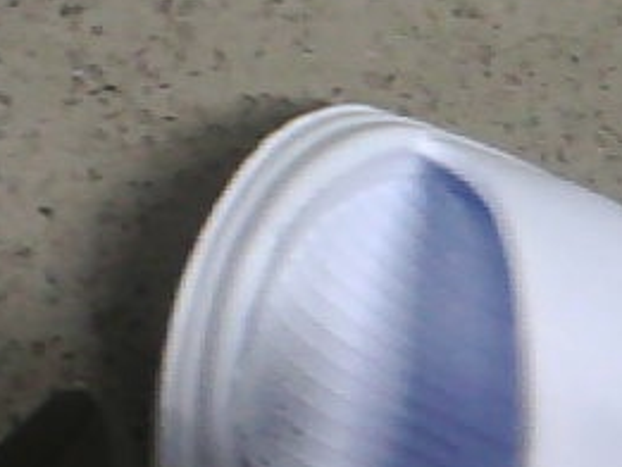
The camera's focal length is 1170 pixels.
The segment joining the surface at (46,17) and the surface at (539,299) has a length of 87 millimetres.
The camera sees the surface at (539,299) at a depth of 178 millimetres.
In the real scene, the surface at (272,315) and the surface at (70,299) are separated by 31 millimetres, point to point.
